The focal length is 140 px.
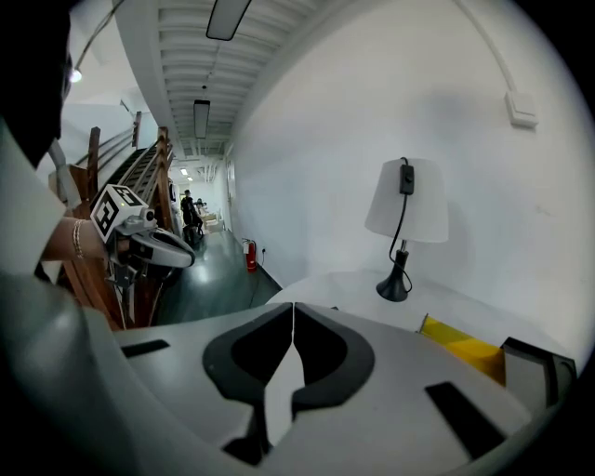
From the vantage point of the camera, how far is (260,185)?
1448 millimetres

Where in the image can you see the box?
[460, 349]

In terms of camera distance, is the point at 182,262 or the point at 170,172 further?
the point at 170,172

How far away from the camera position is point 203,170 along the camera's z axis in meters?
3.675

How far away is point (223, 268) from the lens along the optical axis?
202.9 centimetres

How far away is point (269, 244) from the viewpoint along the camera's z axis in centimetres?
150.1

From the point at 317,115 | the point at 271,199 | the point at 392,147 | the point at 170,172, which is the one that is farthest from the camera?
the point at 170,172

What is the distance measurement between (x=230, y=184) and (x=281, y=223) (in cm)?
242.8

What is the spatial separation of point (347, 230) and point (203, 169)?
4787 millimetres

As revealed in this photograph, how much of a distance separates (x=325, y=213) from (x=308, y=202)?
16.3 cm

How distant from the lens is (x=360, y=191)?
563 millimetres

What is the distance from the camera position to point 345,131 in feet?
1.796

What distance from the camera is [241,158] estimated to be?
1.970 m

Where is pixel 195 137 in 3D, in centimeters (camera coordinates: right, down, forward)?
(-192.4, -188.3, 202.1)

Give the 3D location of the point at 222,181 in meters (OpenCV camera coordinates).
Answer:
(-2.056, -1.496, 3.541)

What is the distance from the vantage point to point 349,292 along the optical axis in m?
0.395

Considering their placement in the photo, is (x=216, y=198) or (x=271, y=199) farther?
(x=216, y=198)

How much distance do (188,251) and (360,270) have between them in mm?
658
